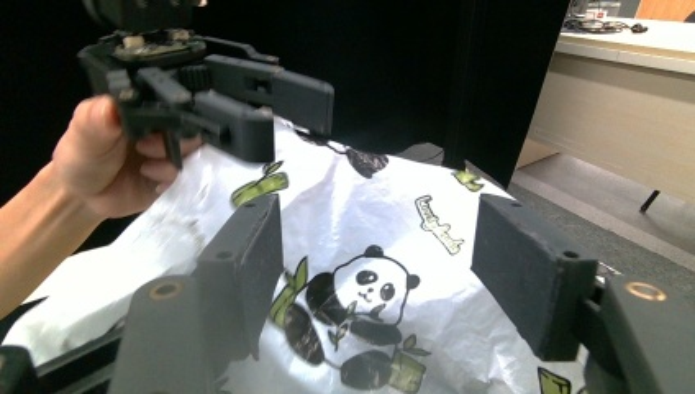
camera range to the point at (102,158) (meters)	0.22
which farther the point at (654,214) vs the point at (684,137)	point at (654,214)
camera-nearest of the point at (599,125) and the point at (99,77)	point at (99,77)
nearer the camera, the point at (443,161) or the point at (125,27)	point at (125,27)
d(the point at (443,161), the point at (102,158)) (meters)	1.83
